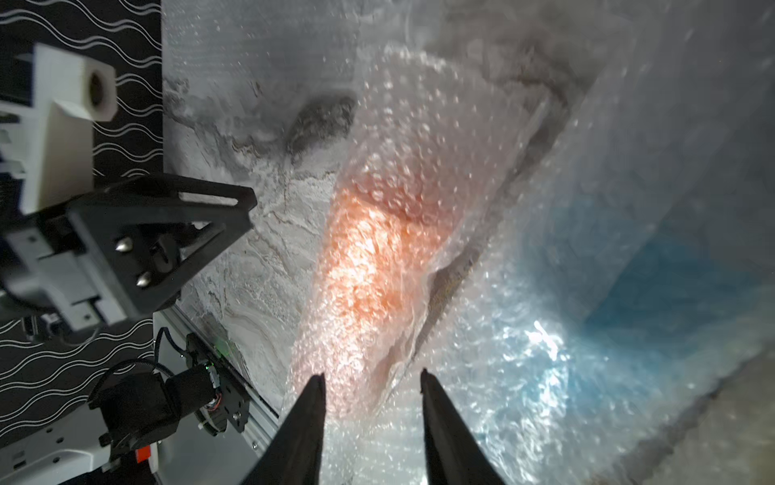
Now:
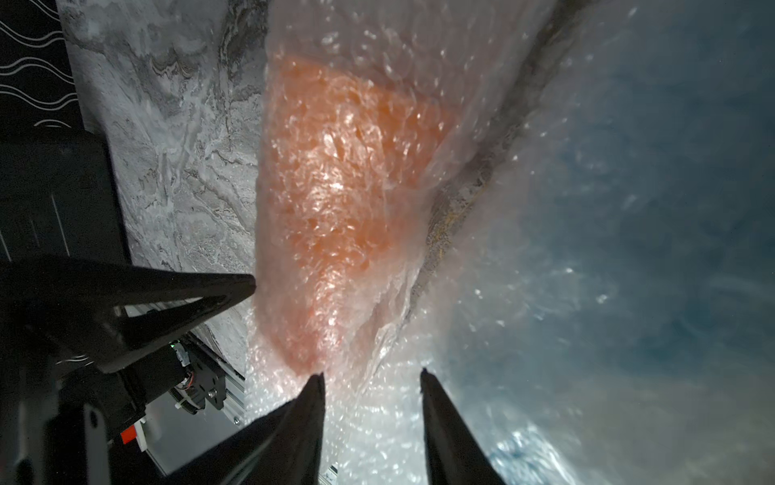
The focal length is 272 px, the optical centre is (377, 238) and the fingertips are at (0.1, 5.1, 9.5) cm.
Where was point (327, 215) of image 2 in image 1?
[365, 285]
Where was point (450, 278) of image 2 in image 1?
[441, 334]
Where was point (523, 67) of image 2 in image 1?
[495, 198]
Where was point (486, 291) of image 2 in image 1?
[462, 345]
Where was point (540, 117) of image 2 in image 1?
[508, 226]
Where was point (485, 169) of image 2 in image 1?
[474, 255]
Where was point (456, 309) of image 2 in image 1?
[443, 354]
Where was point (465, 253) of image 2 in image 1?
[449, 319]
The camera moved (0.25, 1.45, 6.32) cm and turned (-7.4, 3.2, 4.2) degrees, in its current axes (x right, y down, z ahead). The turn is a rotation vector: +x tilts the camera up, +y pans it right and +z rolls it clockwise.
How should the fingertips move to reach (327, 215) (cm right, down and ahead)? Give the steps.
Same point in image 1: (365, 285)
Lens distortion: small, but non-square pixels can throw off triangulation
Depth ≈ 18.2 cm
Right of the camera = (x - centre x) · depth / focal length = (327 - 377) · 18.2 / 272 = -3.3 cm
Down from the camera = (y - centre y) · depth / focal length = (215 - 238) · 18.2 / 272 = -1.5 cm
Offset = (right, down, depth) - fingertips = (-3.3, -1.5, 18.2) - (0.1, 5.1, 9.5) = (-3.4, -6.6, 8.7) cm
Is that point where the fingertips would close? no
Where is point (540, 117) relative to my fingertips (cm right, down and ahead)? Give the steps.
Same point in image 1: (508, 226)
Lens distortion: small, but non-square pixels can throw off triangulation
Depth ≈ 13.0 cm
Right of the camera ≈ 7.9 cm
Down from the camera ≈ -5.4 cm
Offset = (right, down, depth) - fingertips = (7.9, -5.4, 13.0) - (0.1, 5.1, 9.5) = (7.8, -10.5, 3.5) cm
Is that point where the fingertips would close? no
